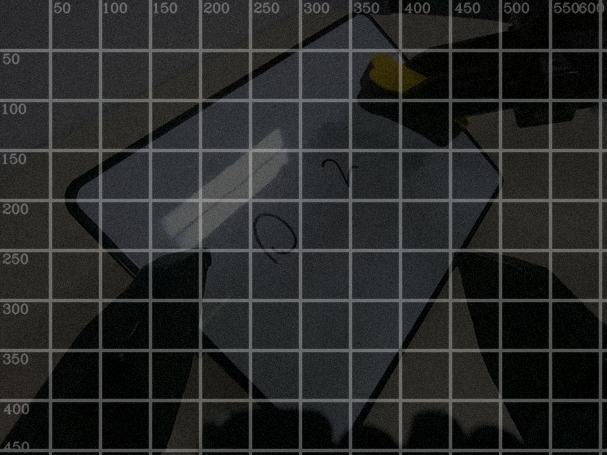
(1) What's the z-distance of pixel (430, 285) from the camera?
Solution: Approx. 25.9 cm
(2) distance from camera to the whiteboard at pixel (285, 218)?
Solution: Approx. 22.8 cm
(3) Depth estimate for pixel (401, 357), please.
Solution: Approx. 23.3 cm
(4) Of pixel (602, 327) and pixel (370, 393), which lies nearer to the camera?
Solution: Pixel (602, 327)
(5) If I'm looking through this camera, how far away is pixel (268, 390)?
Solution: Approx. 19.6 cm
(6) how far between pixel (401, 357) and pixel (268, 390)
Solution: Approx. 8.9 cm
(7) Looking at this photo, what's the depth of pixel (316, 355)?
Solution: Approx. 21.2 cm
